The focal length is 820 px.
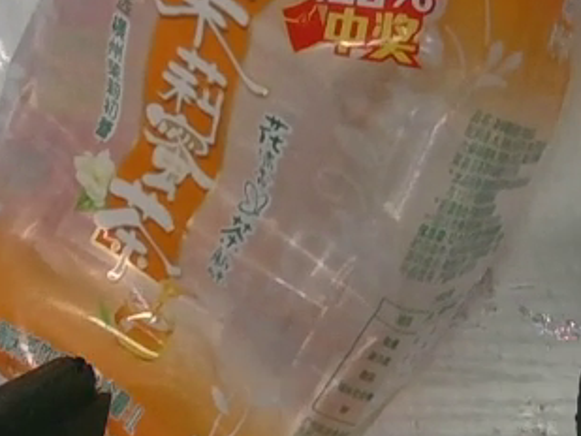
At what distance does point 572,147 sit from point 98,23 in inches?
4.28

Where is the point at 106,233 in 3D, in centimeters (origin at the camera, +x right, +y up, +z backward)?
(-3.8, -0.4, -17.3)

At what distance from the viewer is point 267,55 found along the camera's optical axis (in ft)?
0.479

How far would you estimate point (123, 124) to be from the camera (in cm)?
16.7

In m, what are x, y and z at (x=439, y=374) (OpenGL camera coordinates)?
(0.041, -0.043, -0.216)

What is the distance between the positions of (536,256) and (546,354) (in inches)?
1.00

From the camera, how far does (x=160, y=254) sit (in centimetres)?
16.6

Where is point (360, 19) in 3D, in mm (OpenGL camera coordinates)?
(12, 33, -137)

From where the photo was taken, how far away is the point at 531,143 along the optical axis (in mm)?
147

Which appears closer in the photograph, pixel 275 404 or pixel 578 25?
pixel 275 404

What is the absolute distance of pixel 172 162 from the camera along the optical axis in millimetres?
162

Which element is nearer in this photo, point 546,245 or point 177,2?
point 177,2

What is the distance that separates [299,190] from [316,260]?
1.3 centimetres

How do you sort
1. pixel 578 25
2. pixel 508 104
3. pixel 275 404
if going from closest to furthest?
1. pixel 508 104
2. pixel 275 404
3. pixel 578 25

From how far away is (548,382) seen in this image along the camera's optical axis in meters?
0.201

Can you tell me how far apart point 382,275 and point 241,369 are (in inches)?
1.45

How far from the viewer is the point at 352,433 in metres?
0.164

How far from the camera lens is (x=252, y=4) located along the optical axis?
0.478 ft

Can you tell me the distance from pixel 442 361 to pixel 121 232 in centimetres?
9.5

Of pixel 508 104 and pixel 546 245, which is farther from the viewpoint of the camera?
pixel 546 245

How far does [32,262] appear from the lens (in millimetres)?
182

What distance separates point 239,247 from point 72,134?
0.047 meters

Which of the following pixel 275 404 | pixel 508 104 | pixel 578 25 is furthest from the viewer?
pixel 578 25
